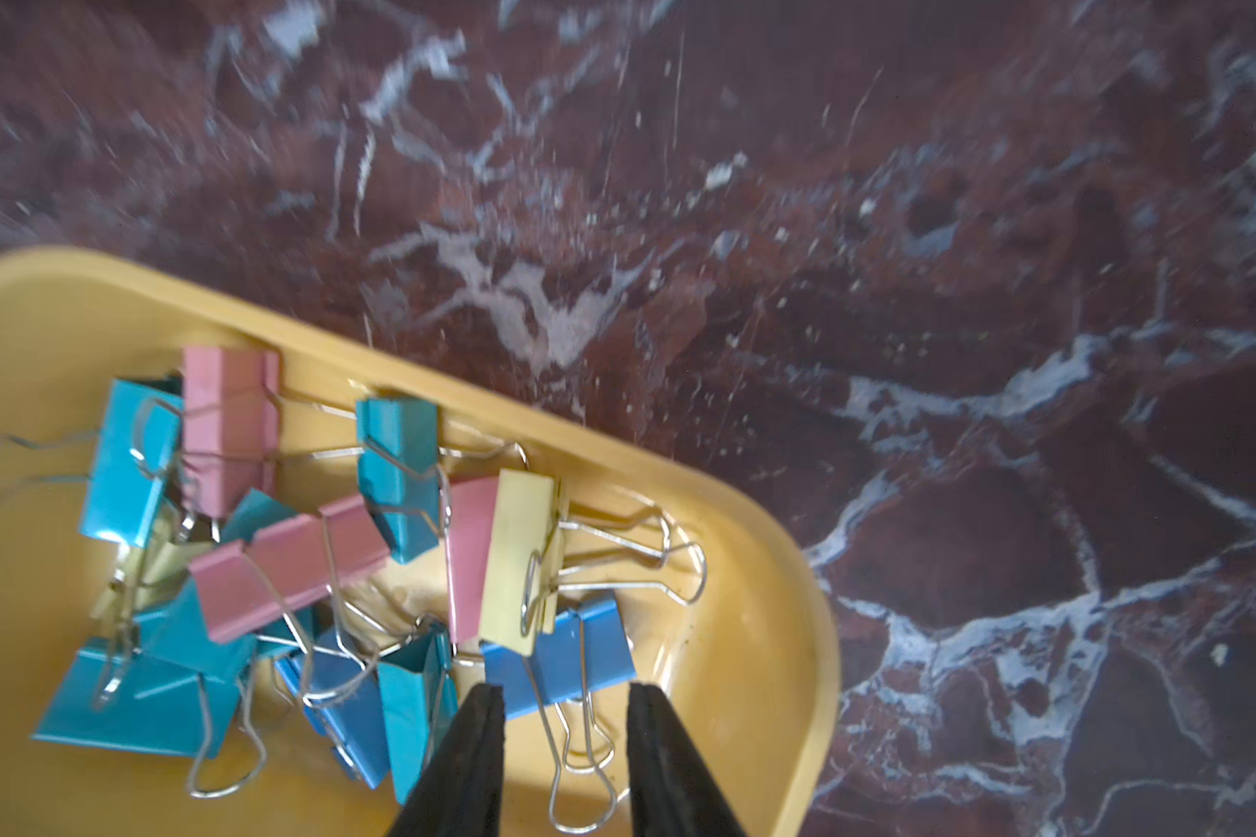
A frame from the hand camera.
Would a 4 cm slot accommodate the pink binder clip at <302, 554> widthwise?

yes

